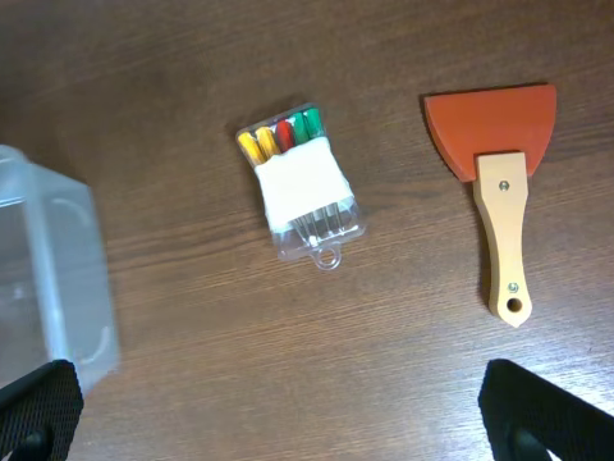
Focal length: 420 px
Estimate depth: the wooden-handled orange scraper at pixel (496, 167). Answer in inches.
12.8 inches, roughly.
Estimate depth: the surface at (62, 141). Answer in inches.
14.0 inches, roughly.
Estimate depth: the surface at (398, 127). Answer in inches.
13.6 inches, roughly.
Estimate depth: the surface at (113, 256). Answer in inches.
13.8 inches, roughly.
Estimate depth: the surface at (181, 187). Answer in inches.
13.8 inches, roughly.
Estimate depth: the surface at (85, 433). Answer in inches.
13.6 inches, roughly.
